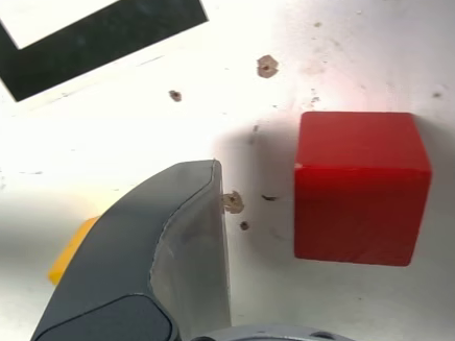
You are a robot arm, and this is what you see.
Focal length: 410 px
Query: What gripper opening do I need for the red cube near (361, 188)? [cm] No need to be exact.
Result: approximately 4 cm
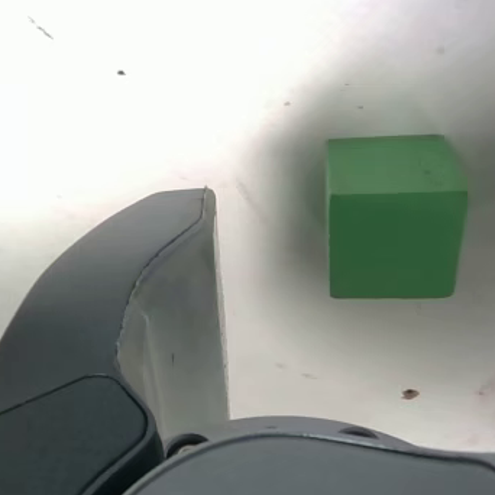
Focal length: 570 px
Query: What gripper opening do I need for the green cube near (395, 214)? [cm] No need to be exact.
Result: approximately 4 cm
